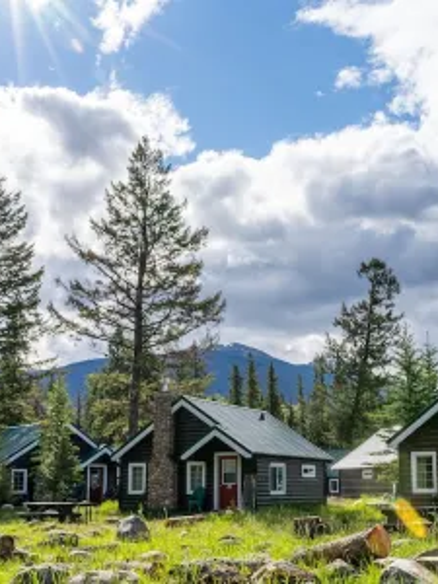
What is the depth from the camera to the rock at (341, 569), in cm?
948.0
